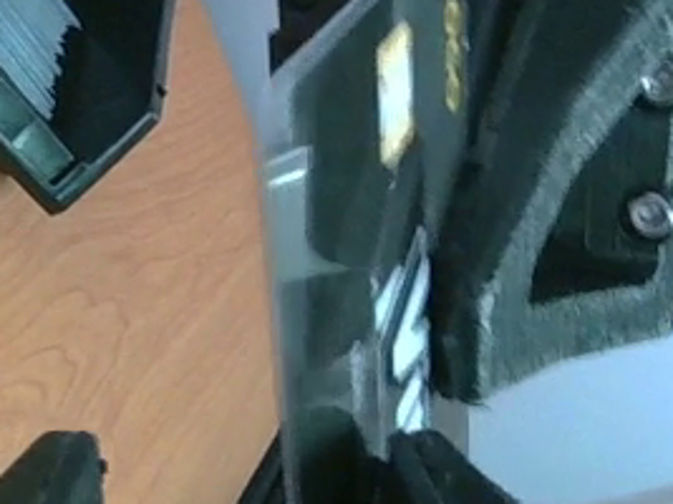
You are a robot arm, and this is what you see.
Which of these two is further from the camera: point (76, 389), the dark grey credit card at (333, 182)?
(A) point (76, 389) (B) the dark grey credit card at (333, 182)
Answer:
A
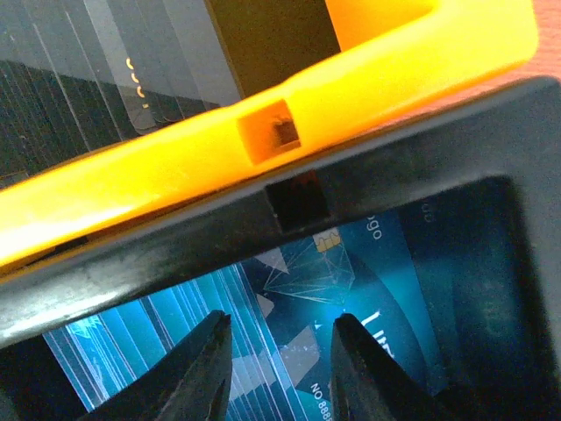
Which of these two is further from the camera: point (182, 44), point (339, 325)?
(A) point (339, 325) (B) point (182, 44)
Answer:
B
